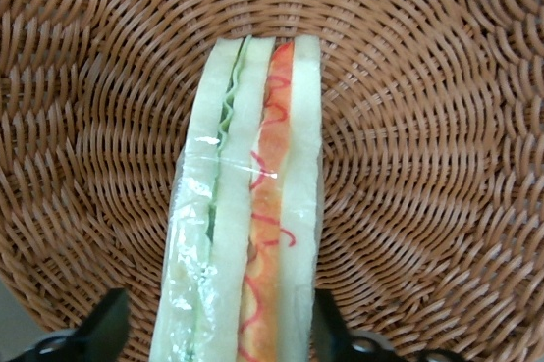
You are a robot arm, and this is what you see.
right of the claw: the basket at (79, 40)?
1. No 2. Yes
1.
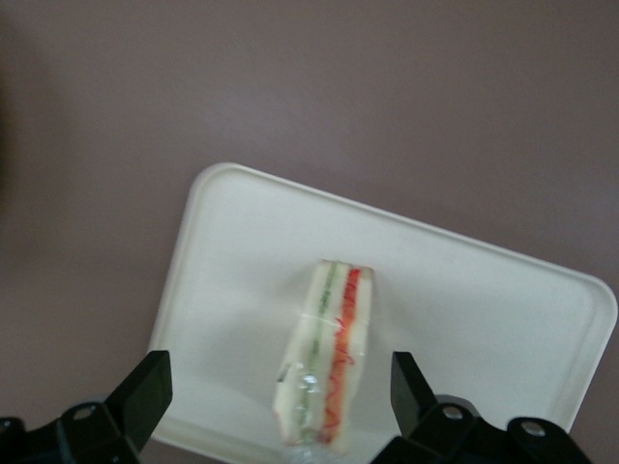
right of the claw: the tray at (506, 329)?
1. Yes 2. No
1.
